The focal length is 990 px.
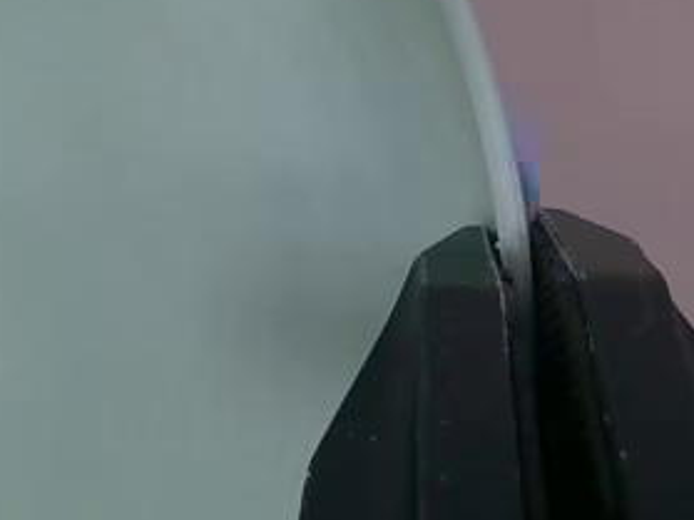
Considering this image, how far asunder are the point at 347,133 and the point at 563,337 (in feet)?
0.16

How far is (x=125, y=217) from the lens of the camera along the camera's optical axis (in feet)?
0.45

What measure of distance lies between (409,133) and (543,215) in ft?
0.09

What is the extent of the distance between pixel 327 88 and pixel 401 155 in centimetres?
1.4

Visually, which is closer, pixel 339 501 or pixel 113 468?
pixel 339 501

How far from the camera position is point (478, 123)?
0.10 metres

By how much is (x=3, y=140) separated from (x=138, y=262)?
3.7 centimetres

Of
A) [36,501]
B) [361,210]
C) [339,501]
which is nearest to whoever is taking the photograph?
[339,501]

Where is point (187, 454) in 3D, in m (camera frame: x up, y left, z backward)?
(-0.024, 0.020, -0.126)

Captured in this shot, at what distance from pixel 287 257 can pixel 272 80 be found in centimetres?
2.3

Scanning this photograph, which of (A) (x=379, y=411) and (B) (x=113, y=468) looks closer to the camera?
(A) (x=379, y=411)

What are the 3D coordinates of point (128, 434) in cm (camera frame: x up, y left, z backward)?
(-2.2, 2.8, -13.2)

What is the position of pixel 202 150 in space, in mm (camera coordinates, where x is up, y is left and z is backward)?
(14, 19, -130)

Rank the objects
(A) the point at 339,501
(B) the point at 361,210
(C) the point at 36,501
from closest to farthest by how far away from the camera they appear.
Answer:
(A) the point at 339,501 < (B) the point at 361,210 < (C) the point at 36,501

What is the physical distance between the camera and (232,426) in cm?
12.3

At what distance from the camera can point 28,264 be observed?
0.483ft

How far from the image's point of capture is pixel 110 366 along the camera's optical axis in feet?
0.44

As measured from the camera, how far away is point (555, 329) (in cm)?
7.7

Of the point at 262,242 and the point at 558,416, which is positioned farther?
the point at 262,242

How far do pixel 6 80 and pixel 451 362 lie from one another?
10.8 cm

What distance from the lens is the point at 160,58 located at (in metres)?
0.14

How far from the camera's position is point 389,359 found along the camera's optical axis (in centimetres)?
7.5

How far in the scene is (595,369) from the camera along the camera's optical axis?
7.0 centimetres
